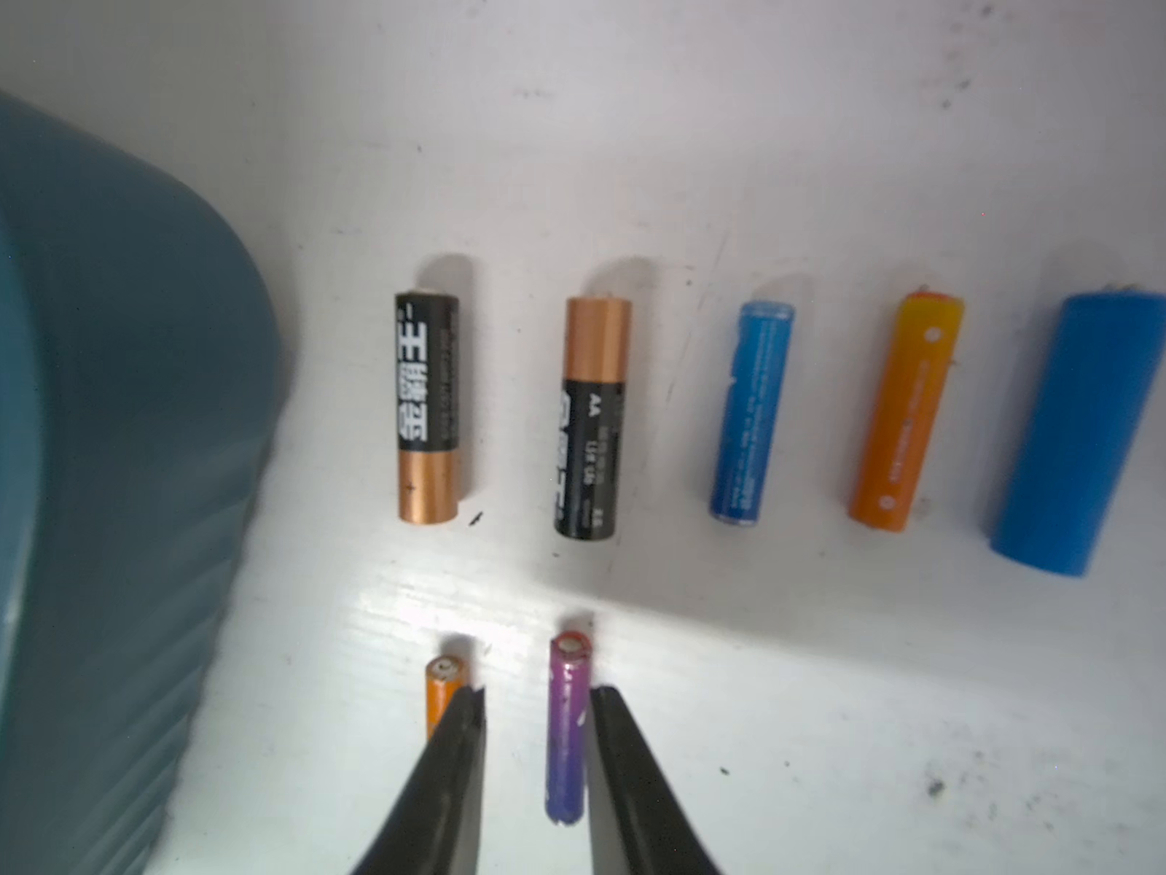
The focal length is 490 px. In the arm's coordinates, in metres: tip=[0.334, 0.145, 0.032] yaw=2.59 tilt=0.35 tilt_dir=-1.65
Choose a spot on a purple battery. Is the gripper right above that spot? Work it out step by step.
Purple battery: pixel (568, 703)
Going straight down, the gripper lands at: (543, 635)
Gap right in the image ≈ 0.006 m
Gap up in the image ≈ -0.012 m
Image right, in the arm's axes = (cos(yaw), sin(yaw)) = (cos(2.59), sin(2.59)) = (-0.852, 0.524)
Image up, in the arm's axes = (-sin(yaw), cos(yaw)) = (-0.524, -0.852)
Move = gap right × image right + gap up × image up = 0.006 × (-0.852, 0.524) + (-0.012) × (-0.524, -0.852) = (0.001, 0.013) m
New position = tip + move = (0.334, 0.145) + (0.001, 0.013) = (0.335, 0.158) m
Distance to move = √(0.001² + 0.013²) = 0.013 m
Lined up (within 0.02 m)? 0.013 < 0.02, so yes
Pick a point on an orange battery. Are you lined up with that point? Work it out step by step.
Orange battery: pixel (928, 317)
Going straight down, the gripper lands at: (543, 635)
Gap right in the image ≈ 0.072 m
Gap up in the image ≈ 0.072 m
Image right, in the arm's axes = (cos(yaw), sin(yaw)) = (cos(2.59), sin(2.59)) = (-0.852, 0.524)
Image up, in the arm's axes = (-sin(yaw), cos(yaw)) = (-0.524, -0.852)
Move = gap right × image right + gap up × image up = 0.072 × (-0.852, 0.524) + 0.072 × (-0.524, -0.852) = (-0.099, -0.024) m
New position = tip + move = (0.334, 0.145) + (-0.099, -0.024) = (0.235, 0.121) m
Distance to move = √((-0.099)² + (-0.024)²) = 0.102 m
Lined up (within 0.02 m)? 0.102 ≥ 0.02, so no
